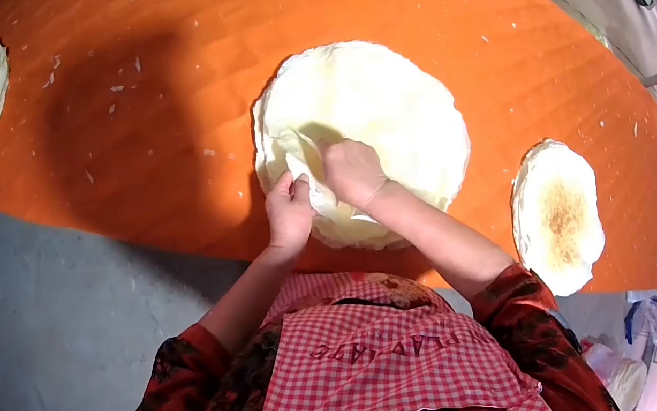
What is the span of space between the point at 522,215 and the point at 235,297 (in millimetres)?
629

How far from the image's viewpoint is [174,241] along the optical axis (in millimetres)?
509

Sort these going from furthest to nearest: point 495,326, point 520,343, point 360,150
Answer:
point 360,150 → point 495,326 → point 520,343

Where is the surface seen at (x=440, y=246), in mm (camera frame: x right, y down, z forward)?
(136, 49, 380)

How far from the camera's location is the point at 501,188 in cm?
67.5

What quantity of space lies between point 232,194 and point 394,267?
33.5cm

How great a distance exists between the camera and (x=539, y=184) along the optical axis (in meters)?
0.679

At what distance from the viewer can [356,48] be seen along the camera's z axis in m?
0.580

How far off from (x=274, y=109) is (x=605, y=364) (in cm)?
246.4

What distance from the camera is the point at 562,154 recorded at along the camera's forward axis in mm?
708

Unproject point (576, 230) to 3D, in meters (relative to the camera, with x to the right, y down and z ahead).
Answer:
(0.692, 0.064, 0.725)

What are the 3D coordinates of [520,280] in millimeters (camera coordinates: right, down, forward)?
(225, 86, 331)

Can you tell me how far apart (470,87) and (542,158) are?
25.7 cm

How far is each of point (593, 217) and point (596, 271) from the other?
0.217m

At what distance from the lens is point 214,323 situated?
371 millimetres

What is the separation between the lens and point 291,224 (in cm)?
43.1

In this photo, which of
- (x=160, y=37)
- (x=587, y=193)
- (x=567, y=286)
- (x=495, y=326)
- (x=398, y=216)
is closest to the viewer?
(x=495, y=326)

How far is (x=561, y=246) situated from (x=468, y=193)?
35.1cm

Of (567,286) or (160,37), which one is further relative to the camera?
(567,286)

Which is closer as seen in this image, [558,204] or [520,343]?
[520,343]

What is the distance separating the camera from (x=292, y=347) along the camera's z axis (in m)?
0.284

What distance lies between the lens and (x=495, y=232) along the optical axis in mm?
660

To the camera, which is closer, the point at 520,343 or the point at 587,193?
the point at 520,343
